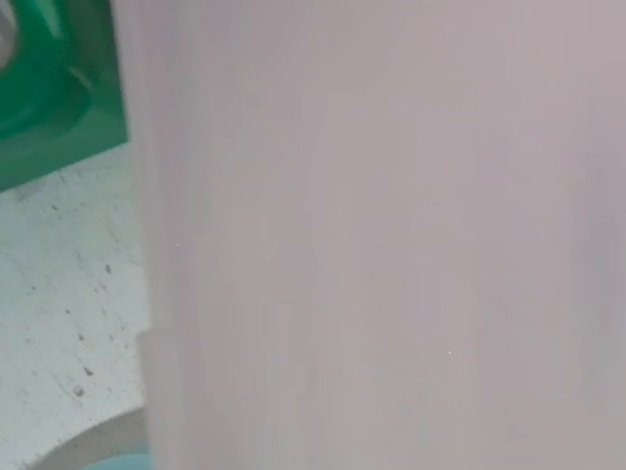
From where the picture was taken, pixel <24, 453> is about 0.222 m away.
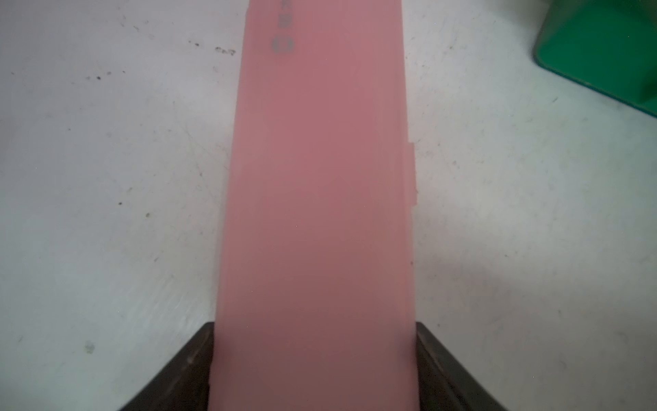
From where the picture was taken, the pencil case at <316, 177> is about 0.106 m away.
